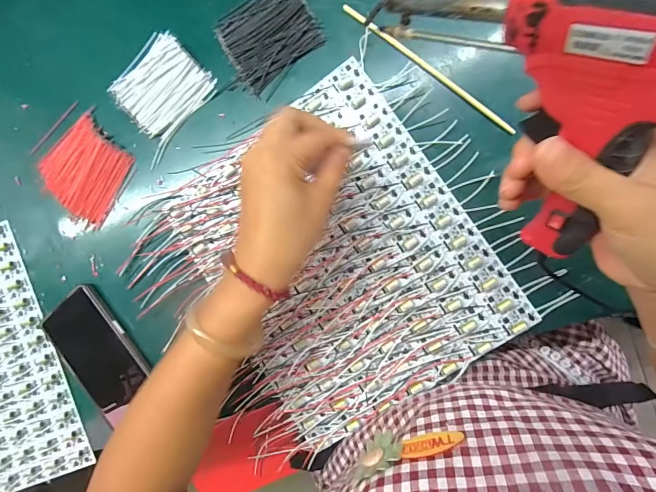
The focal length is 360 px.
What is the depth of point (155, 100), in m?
0.362
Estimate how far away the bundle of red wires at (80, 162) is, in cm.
38.7
